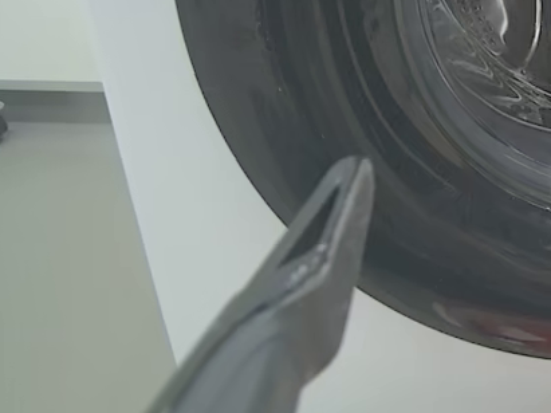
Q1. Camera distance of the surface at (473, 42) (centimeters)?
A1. 36.8 cm.

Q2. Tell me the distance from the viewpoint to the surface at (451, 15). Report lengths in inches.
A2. 13.9 in.

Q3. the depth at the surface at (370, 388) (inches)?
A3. 20.3 in.

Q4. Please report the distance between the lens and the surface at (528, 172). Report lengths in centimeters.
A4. 38.8 cm.

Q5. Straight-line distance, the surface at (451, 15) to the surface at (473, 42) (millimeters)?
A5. 26 mm.

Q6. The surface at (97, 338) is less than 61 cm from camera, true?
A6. Nope.

